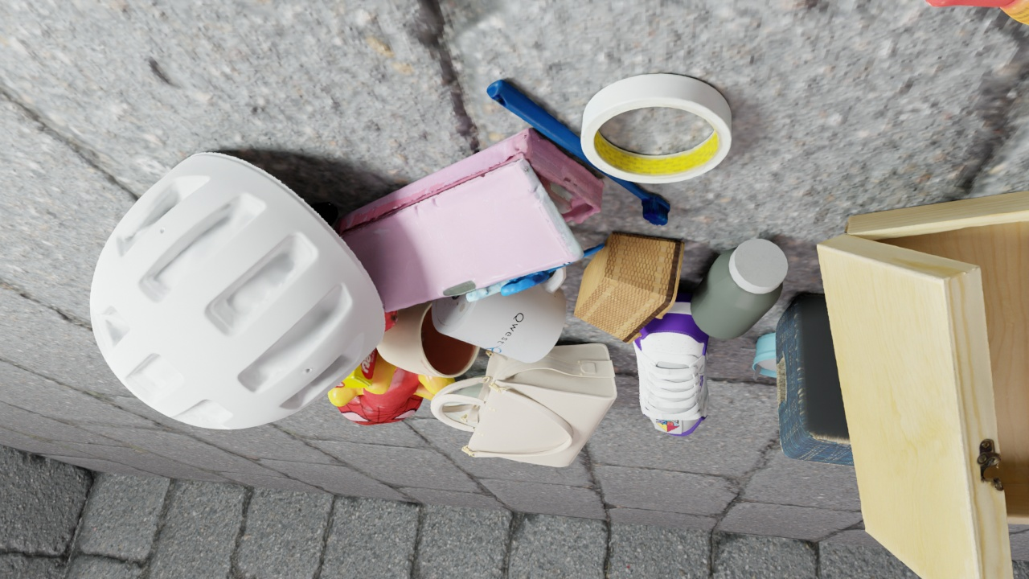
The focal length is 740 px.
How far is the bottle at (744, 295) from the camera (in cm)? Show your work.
Edges: (779, 247), (699, 328)
Physical span ≈ 9.7 cm
Apparent span = √((779 − 699)² + (328 − 247)²) = 114 px
Depth = focal length × physical span / apparent span = 740 × 9.7 / 114 = 63.0 cm
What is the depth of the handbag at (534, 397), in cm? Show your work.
Edges: (431, 411), (616, 388)
Physical span ≈ 22.6 cm
Apparent span = √((616 − 431)² + (411 − 388)²) = 186 px
Depth = focal length × physical span / apparent span = 740 × 22.6 / 186 = 89.9 cm
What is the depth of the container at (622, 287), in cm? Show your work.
Edges: (650, 235), (624, 342)
Physical span ≈ 9.7 cm
Apparent span = √((650 − 624)² + (342 − 235)²) = 110 px
Depth = focal length × physical span / apparent span = 740 × 9.7 / 110 = 65.3 cm
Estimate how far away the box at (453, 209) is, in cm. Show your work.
Edges: (375, 287), (601, 180)
Physical span ≈ 19.6 cm
Apparent span = √((601 − 375)² + (287 − 180)²) = 250 px
Depth = focal length × physical span / apparent span = 740 × 19.6 / 250 = 58.0 cm
